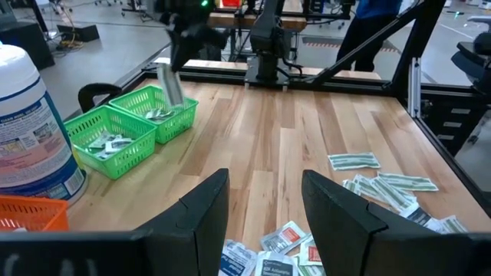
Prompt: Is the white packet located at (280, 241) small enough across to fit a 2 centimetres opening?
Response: no

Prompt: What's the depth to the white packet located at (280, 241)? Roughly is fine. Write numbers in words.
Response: thirty-three centimetres

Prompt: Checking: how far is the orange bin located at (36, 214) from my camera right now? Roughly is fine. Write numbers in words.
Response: thirty-two centimetres

